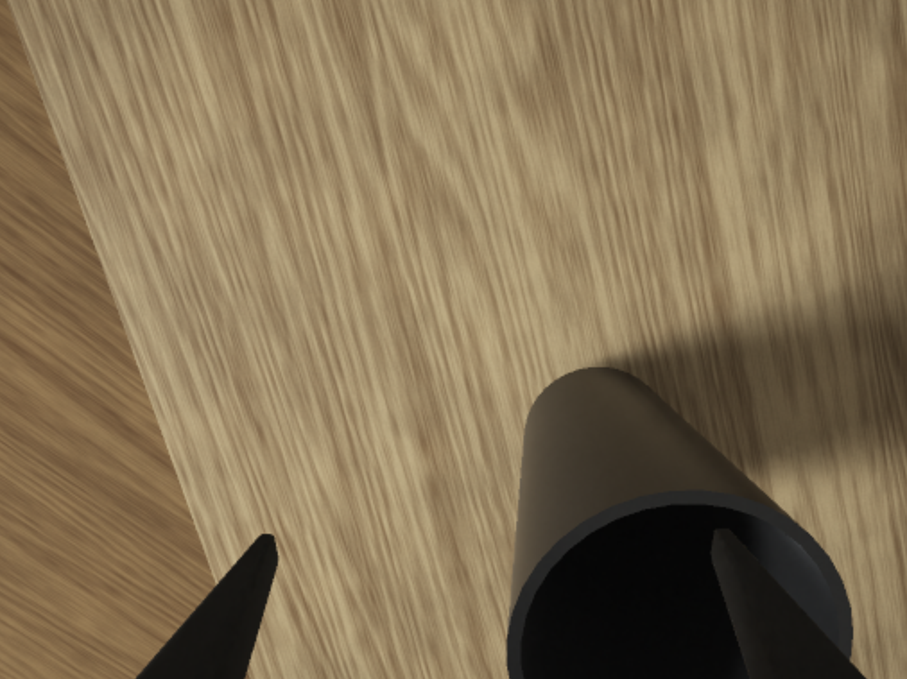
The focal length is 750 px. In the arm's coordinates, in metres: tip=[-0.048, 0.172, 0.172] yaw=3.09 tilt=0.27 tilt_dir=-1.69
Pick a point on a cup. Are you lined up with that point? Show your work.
Cup: at (642, 568)
Spot straight below the gripper: (484, 342)
Error right in the picture ≈ 0.046 m
Error up in the picture ≈ -0.060 m
Picture right, in the arm's axes = (cos(yaw), sin(yaw)) = (cos(3.09), sin(3.09)) = (-0.999, 0.052)
Picture up, in the arm's axes = (-sin(yaw), cos(yaw)) = (-0.052, -0.999)
Move = error right * picture right + error up * picture up = 0.046 * (-0.999, 0.052) + (-0.060) * (-0.052, -0.999) = (-0.043, 0.062) m
Target = tip + move = (-0.048, 0.172) + (-0.043, 0.062) = (-0.091, 0.234) m
Length of the move = sqrt((-0.043)^2 + 0.062^2) = 0.075 m
Lined up (within 0.02 m)? 0.075 >= 0.02, so no
